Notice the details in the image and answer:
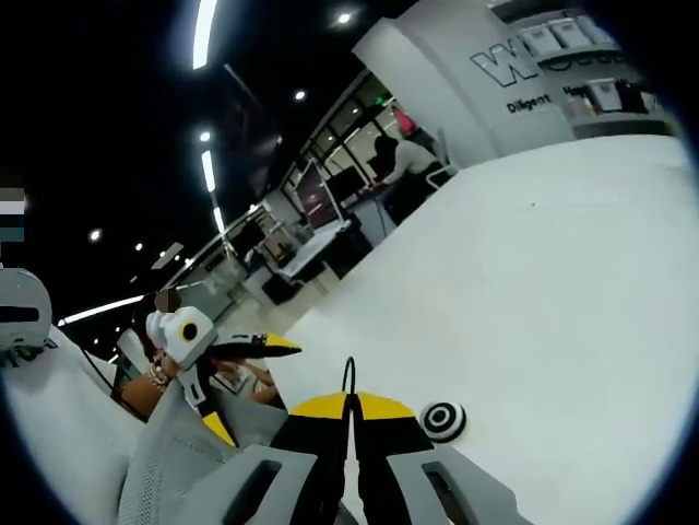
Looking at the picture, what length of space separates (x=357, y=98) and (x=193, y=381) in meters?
4.107

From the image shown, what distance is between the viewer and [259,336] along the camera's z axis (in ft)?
0.941

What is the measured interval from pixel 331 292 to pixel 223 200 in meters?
4.605

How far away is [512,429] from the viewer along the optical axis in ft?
0.416

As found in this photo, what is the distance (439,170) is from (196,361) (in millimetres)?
2091

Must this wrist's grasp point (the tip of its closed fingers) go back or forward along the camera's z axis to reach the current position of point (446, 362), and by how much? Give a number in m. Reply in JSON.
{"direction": "forward", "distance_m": 0.112}

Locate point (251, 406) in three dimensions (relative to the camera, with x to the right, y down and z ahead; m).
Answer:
(-0.159, 0.201, 0.299)

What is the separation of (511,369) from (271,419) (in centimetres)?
33.7

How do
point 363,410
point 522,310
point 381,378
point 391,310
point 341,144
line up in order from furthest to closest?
point 341,144
point 391,310
point 381,378
point 522,310
point 363,410

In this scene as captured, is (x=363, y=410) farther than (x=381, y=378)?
No

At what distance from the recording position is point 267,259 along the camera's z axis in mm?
3768

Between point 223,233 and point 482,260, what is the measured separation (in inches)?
215.48

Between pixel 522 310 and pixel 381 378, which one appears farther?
pixel 381 378

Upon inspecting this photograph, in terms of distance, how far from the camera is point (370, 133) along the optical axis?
10.843 ft

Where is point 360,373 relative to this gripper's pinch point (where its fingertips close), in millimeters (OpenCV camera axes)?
(8, 73, 183)

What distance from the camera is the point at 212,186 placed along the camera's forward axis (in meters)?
2.992

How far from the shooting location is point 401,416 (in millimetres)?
76

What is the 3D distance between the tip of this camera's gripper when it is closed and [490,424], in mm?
135

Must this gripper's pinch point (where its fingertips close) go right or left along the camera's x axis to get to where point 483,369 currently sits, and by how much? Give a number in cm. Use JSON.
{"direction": "right", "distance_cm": 13.1}

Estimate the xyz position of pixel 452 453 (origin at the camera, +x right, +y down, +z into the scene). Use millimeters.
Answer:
(29, 51, 48)

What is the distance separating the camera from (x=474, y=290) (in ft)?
0.992

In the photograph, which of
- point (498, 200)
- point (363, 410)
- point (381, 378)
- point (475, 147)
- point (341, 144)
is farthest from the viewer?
point (341, 144)

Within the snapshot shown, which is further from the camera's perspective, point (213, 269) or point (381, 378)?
point (213, 269)

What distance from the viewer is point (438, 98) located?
1.652m

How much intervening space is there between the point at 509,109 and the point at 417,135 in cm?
102.6

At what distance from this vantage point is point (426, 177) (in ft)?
5.937

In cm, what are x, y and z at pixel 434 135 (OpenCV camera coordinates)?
(83.9, -147.5, 194.3)
